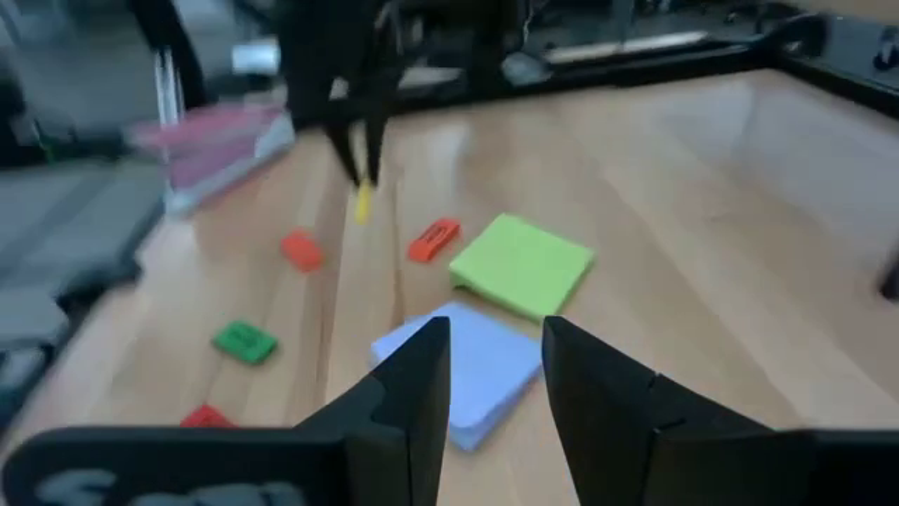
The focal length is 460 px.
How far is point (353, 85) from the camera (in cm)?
31.4
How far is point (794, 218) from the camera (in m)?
0.331
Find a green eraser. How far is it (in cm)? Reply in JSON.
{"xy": [242, 339], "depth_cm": 28.7}
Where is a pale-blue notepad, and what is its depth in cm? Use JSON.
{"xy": [495, 353], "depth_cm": 25.5}
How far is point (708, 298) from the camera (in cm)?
28.0
